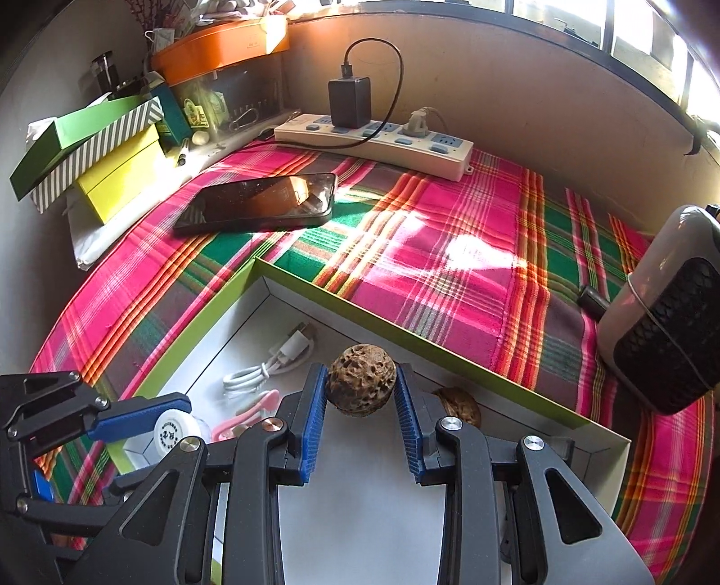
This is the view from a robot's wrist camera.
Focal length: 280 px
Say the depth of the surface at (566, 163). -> about 27 centimeters
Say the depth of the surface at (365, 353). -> about 11 centimeters
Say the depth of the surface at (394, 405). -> about 14 centimeters
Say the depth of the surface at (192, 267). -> about 20 centimeters
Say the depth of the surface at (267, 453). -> about 7 centimeters
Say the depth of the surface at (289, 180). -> about 25 centimeters
